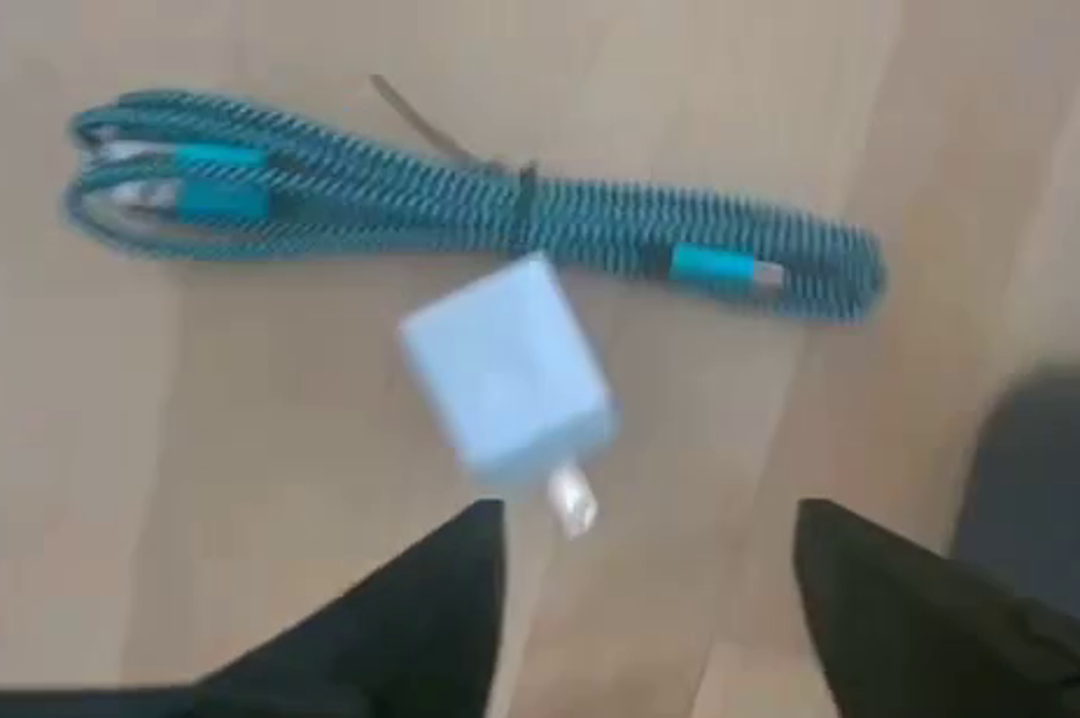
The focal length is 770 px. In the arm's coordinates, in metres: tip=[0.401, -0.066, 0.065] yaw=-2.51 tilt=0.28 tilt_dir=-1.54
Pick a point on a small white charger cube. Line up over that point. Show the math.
Small white charger cube: at (505, 390)
Spot straight below the gripper: (569, 470)
Gap right in the picture ≈ -0.017 m
Gap up in the picture ≈ 0.020 m
Picture right, in the arm's axes = (cos(yaw), sin(yaw)) = (cos(-2.51), sin(-2.51)) = (-0.807, -0.590)
Picture up, in the arm's axes = (-sin(yaw), cos(yaw)) = (0.590, -0.807)
Move = gap right × picture right + gap up × picture up = -0.017 × (-0.807, -0.590) + 0.020 × (0.590, -0.807) = (0.026, -0.006) m
Goal = tip + move = (0.401, -0.066) + (0.026, -0.006) = (0.427, -0.072) m
Length of the move = √(0.026² + (-0.006)²) = 0.027 m
Lined up before moving (within 0.02 m)? 0.027 ≥ 0.02, so no
